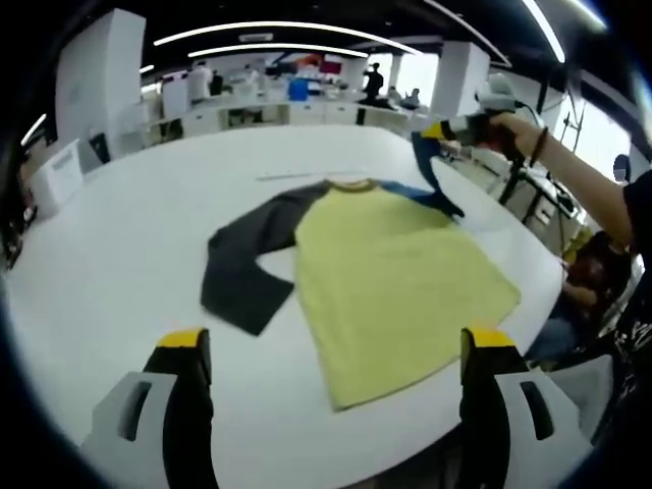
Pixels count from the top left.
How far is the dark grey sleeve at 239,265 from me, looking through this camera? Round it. 0.28m
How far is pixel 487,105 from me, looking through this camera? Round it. 0.22m
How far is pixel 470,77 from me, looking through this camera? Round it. 2.59m
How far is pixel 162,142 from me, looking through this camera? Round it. 2.54m
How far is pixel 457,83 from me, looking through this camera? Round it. 2.79m
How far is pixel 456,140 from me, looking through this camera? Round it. 0.30m
